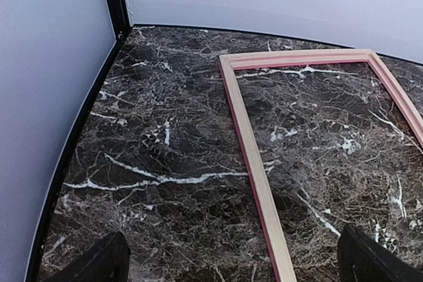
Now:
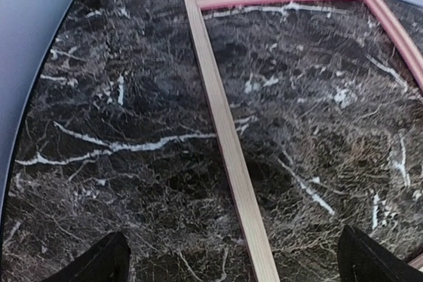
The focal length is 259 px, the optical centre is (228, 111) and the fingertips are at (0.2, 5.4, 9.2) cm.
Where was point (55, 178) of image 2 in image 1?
[104, 201]
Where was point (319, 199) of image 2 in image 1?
[330, 226]
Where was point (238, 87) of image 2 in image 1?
[265, 136]
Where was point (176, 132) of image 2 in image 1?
[215, 170]
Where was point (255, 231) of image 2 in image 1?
[281, 249]
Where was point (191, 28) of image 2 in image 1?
[227, 85]
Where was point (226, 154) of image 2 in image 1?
[258, 188]
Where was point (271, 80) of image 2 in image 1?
[291, 131]
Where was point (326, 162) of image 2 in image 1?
[336, 197]
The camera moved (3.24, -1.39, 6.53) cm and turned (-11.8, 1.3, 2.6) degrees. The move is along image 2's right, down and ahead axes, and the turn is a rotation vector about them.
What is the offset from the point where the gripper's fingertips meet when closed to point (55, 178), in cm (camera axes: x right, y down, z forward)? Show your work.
Match in image 1: (104, 201)
Lens distortion: too large to triangulate
Depth by eye ≈ 23.3 cm
Right of the camera ≈ -18.8 cm
Down from the camera ≈ 7.3 cm
From the fingertips = (right, down, depth) - fingertips = (-18.8, 7.3, 23.3) - (0.2, 5.4, 9.2) = (-19.0, 1.9, 14.1) cm
If I closed now, would that point be between the fingertips? no
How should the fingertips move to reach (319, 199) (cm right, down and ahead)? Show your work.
Match in image 1: (330, 226)
Lens distortion: too large to triangulate
Depth by eye ≈ 24.4 cm
Right of the camera ≈ 9.4 cm
Down from the camera ≈ 9.0 cm
From the fingertips = (right, down, depth) - fingertips = (9.4, 9.0, 24.4) - (0.2, 5.4, 9.2) = (9.2, 3.6, 15.2) cm
If I closed now, would that point be between the fingertips? no
